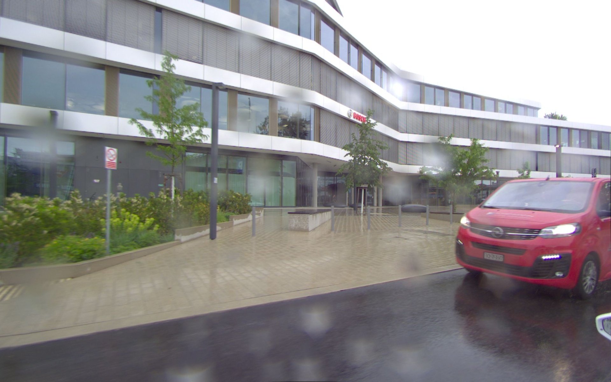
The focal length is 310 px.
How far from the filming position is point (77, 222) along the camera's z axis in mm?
8739

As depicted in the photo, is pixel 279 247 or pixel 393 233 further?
pixel 393 233

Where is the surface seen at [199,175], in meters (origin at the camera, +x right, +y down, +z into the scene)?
(-8.22, -1.26, 23.76)

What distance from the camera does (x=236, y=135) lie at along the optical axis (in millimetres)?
23521

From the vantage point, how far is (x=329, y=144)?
95.2 feet

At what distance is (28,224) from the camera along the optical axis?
6.51 meters

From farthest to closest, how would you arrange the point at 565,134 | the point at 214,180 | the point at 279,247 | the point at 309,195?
1. the point at 565,134
2. the point at 309,195
3. the point at 214,180
4. the point at 279,247

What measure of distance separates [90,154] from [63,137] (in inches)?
64.6

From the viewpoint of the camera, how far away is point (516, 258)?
5099 millimetres

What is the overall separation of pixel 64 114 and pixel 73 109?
0.57 meters

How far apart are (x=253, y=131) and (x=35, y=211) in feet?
59.3

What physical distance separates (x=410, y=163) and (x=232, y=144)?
2827cm

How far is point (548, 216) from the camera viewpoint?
5016 mm

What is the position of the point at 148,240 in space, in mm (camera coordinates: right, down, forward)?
(-4071, 1172, 8026)

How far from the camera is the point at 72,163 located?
774 inches

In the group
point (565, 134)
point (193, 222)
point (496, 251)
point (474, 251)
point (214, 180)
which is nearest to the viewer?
point (496, 251)

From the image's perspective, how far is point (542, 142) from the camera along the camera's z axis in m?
51.2

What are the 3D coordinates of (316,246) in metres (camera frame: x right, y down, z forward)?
(0.21, 1.32, 8.13)

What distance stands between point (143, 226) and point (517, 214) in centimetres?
915

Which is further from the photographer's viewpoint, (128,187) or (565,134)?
(565,134)

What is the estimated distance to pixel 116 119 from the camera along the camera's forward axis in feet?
64.3

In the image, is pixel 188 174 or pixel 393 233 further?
pixel 188 174

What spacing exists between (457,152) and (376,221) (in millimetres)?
15450
